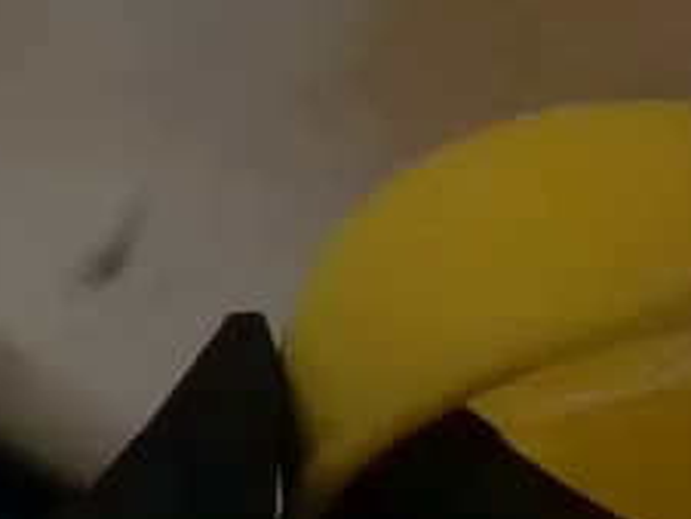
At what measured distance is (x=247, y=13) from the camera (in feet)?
0.429

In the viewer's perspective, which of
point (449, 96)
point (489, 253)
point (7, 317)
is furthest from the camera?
point (7, 317)

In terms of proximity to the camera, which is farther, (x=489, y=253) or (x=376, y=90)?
(x=376, y=90)

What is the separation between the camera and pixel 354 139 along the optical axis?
14.3 cm

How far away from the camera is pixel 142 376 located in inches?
7.09

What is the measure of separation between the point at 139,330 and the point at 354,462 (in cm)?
10.3

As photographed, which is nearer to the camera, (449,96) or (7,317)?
(449,96)

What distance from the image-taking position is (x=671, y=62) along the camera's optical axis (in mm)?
132

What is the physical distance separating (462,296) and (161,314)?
90 mm

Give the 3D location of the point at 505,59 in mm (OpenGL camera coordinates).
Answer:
(21, 26, -133)

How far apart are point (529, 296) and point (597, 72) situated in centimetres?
5.5

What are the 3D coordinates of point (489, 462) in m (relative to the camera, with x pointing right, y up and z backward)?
(0.010, -0.014, -0.074)

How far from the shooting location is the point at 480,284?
0.090 meters

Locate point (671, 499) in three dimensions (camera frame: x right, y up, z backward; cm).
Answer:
(3.5, -2.6, -11.6)

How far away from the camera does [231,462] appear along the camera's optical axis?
7.1 centimetres

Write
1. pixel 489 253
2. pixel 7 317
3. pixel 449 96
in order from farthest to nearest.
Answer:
pixel 7 317
pixel 449 96
pixel 489 253

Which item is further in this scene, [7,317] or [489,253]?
[7,317]

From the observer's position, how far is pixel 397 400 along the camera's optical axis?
8.2cm

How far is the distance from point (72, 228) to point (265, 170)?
0.035m

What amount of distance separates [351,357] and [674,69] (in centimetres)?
6.9

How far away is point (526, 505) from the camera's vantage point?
68mm

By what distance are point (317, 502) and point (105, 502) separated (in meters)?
0.022

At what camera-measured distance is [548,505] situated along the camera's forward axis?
6.8 cm
